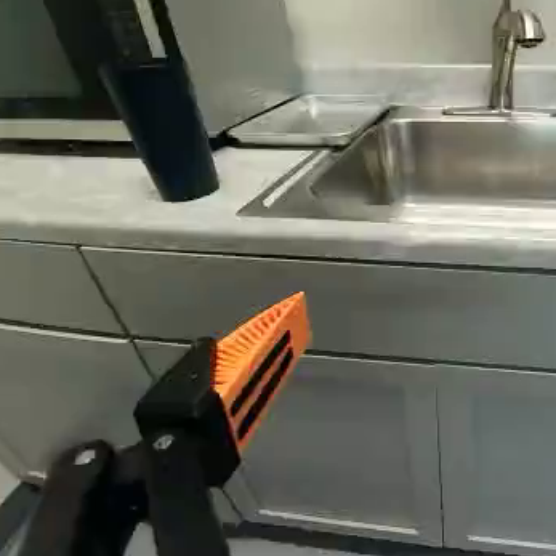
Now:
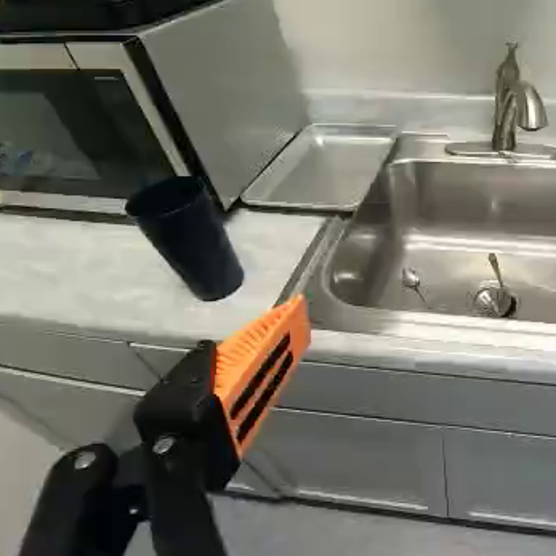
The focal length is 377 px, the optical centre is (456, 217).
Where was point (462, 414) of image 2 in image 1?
[459, 337]
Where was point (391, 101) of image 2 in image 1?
[389, 71]
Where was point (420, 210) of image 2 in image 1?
[417, 178]
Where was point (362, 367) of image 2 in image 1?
[343, 264]
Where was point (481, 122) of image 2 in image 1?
[477, 91]
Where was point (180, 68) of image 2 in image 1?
out of view
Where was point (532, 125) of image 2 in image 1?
[530, 37]
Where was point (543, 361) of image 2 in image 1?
[553, 241]
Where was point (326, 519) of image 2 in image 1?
[295, 550]
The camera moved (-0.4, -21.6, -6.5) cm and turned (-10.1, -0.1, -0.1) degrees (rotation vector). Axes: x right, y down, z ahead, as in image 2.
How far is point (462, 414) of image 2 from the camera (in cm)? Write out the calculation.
In image 1: (459, 337)
Lens distortion: small
Without the rotation = (459, 337) rotated by (10.1, 0.1, 0.1) degrees = (459, 267)
Disparity in y = 267 - 414 = -147 px
Pixels from centre = 267 - 217 = 50 px
Depth = (focal length · move down - pixels from centre · move ahead) / disparity = (377 · (-21.6) - 50 · (-6.5)) / (-147) = (-8143.2 - (-325)) / (-147) = -7818.2 / (-147) = 53.2 cm
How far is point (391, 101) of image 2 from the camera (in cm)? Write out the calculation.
In image 1: (389, 71)
Lens distortion: small
Without the rotation = (389, 71) rotated by (10.1, 0.1, 0.1) degrees = (384, -12)
Disparity in y = -12 - 101 = -113 px
Pixels from centre = -12 - 217 = -229 px
Depth = (focal length · move down - pixels from centre · move ahead) / disparity = (377 · (-21.6) - (-229) · (-6.5)) / (-113) = (-8143.2 - 1488.5) / (-113) = -9631.7 / (-113) = 85.2 cm
